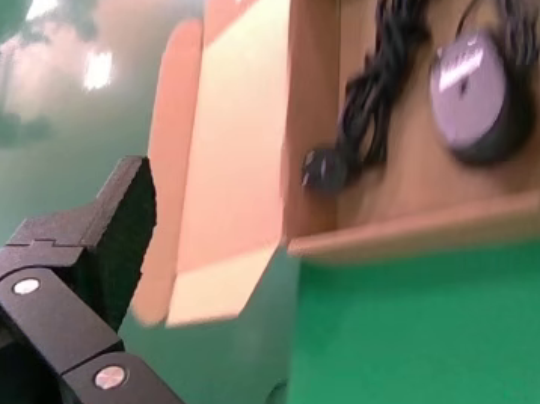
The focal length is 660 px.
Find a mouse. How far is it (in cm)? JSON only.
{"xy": [480, 100], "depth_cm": 39.2}
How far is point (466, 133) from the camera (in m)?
0.39
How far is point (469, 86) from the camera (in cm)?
39.9
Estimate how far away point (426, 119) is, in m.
0.46
